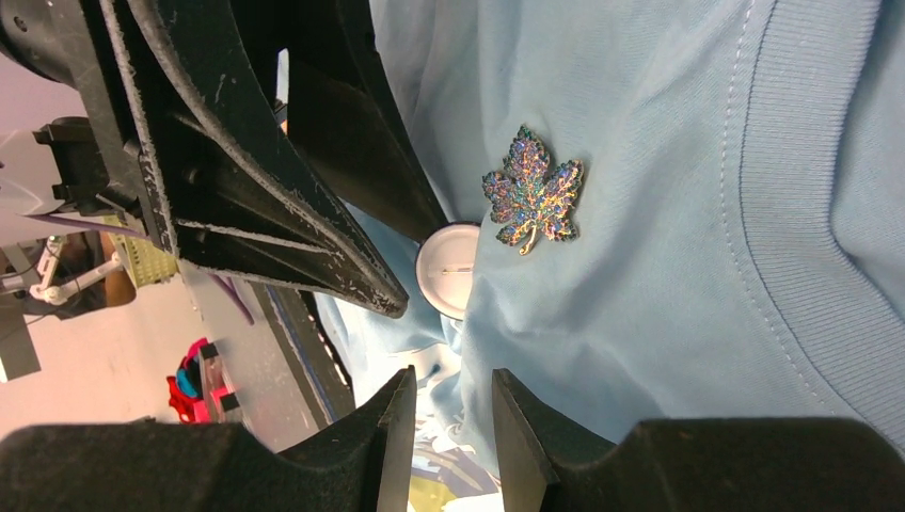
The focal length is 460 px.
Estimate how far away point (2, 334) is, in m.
1.082
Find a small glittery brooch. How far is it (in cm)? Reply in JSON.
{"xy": [533, 194], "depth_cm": 15.3}
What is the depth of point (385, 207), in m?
0.185
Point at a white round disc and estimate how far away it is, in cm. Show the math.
Location: (444, 261)
Endpoints: (438, 310), (450, 225)
Size in the image = √((450 − 438)² + (310 − 225)²) = 86 px
Physical size ≈ 3.5 cm
Depth = focal length × physical size / size in the image = 460 × 3.5 / 86 = 18.7 cm
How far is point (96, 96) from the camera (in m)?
0.117
